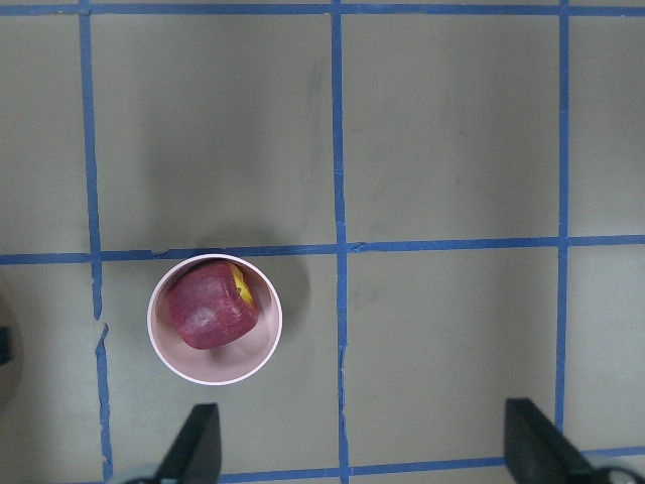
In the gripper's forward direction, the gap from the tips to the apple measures 10 inches.
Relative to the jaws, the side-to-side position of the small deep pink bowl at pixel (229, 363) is 4 inches to the left.
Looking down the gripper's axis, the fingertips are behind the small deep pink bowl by 11 inches.
